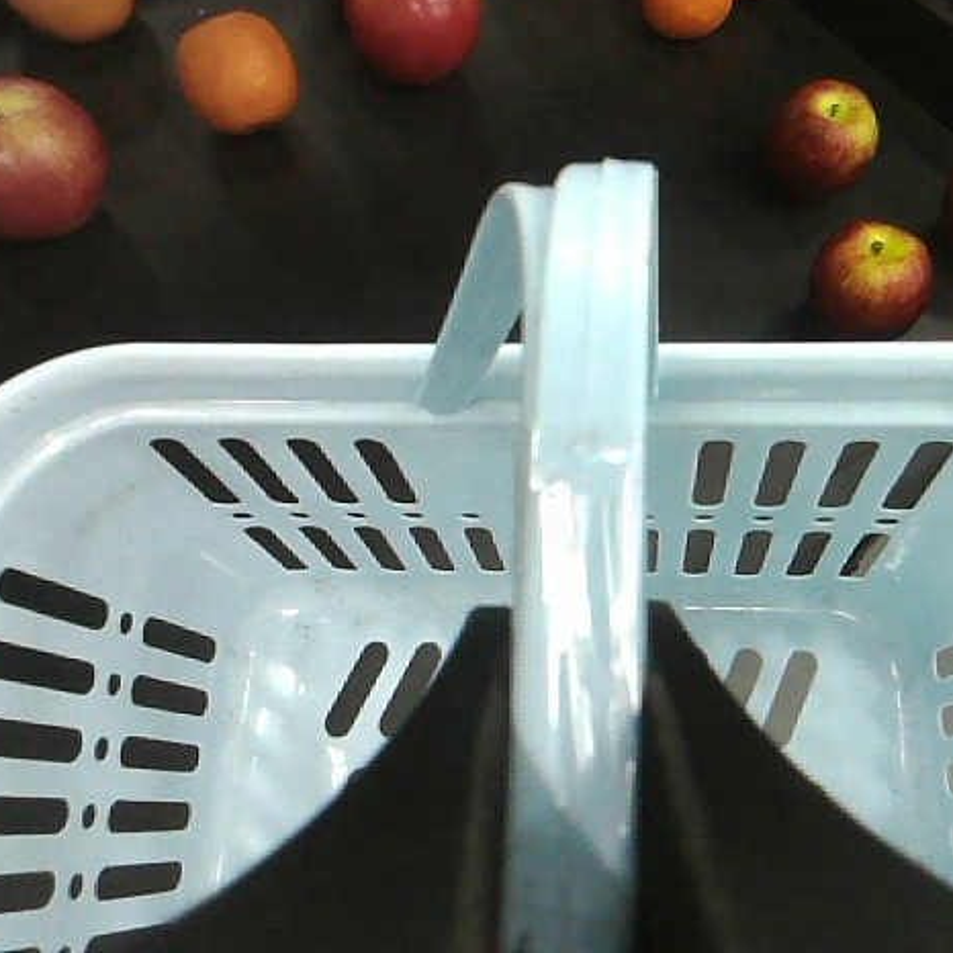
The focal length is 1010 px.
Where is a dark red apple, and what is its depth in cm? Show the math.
Location: (414, 21)
Edges: (350, 28), (479, 28)
Size in the image = 479 - 350 = 129 px
Actual size ≈ 8.8 cm
Distance = focal length * actual size / size in the image = 1010 * 8.8 / 129 = 68.9 cm
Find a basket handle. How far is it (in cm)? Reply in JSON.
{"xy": [567, 248], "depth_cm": 11.4}
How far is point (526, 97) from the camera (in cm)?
75.1
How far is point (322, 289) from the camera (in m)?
0.624
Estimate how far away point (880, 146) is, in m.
0.772
